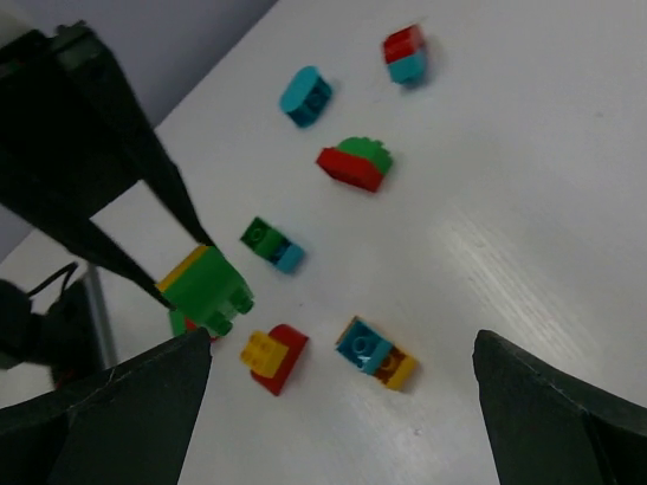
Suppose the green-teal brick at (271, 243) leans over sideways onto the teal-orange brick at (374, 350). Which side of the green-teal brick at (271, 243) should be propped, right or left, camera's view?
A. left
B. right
B.
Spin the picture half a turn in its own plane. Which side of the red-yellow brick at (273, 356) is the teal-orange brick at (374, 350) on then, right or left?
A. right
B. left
B.
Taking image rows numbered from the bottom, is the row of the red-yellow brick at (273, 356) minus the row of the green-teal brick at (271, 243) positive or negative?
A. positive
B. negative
B.
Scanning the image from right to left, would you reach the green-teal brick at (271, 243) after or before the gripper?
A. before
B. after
B.
